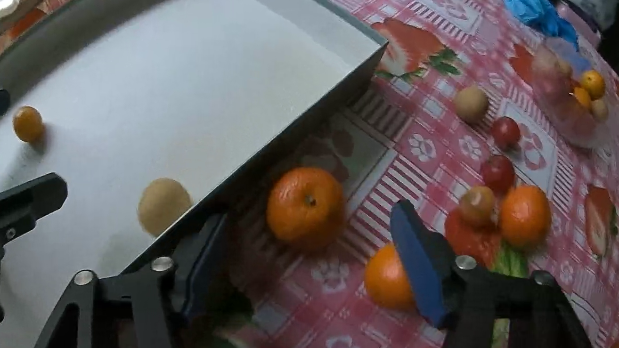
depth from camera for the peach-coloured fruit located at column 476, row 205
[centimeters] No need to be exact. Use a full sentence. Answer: Seen from the camera, the peach-coloured fruit located at column 476, row 205 lies at a depth of 14 cm.
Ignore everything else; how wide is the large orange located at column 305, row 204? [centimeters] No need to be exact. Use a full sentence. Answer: The real width of the large orange located at column 305, row 204 is roughly 3 cm.
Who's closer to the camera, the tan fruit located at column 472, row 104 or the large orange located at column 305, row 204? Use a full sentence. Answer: Comparing how far the tan fruit located at column 472, row 104 and the large orange located at column 305, row 204 are from the camera, the nearer is the large orange.
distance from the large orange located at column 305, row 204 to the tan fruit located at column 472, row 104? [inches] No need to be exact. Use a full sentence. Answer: The Euclidean distance from the large orange located at column 305, row 204 to the tan fruit located at column 472, row 104 measures 5 in.
